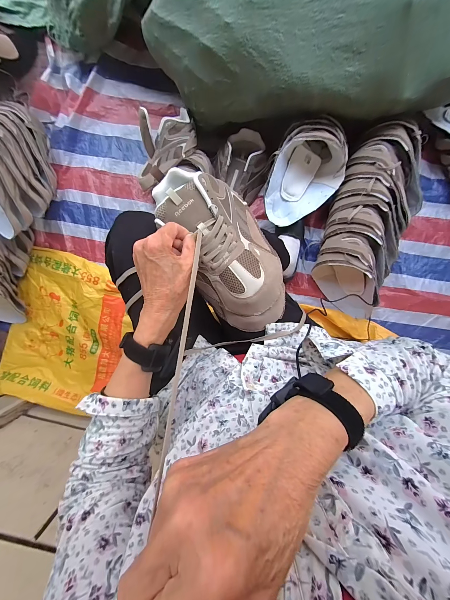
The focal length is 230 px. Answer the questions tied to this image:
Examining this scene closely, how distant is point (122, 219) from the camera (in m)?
0.39

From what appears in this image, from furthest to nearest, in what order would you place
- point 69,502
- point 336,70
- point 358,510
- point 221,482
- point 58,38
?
point 58,38 > point 336,70 > point 69,502 > point 358,510 > point 221,482

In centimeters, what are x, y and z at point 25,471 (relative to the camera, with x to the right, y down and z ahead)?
(-52.2, 44.8, 59.6)

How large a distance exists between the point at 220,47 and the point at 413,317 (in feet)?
3.00

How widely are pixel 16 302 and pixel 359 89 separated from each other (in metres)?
1.17

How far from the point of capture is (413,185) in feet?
2.09

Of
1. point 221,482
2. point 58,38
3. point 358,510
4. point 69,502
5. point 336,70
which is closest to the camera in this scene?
point 221,482

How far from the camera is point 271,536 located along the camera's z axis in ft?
0.38

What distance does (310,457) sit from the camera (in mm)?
152

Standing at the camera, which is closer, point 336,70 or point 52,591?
point 52,591

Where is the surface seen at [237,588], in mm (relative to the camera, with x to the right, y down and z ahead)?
(5, 123, 97)

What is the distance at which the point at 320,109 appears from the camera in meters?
0.54

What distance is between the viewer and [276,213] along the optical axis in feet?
2.29

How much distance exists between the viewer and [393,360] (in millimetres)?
230

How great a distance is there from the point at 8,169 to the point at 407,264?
1210mm

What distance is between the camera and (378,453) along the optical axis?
0.19 m

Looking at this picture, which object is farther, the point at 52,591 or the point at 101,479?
the point at 101,479

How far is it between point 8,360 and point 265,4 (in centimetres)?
124.5

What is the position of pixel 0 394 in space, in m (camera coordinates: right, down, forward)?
(-0.771, 0.323, 0.782)

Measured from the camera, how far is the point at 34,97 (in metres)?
0.74

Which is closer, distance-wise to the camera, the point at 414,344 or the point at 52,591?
the point at 52,591

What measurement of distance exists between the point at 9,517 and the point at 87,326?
48.9 centimetres

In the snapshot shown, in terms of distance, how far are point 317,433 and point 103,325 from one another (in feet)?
2.57
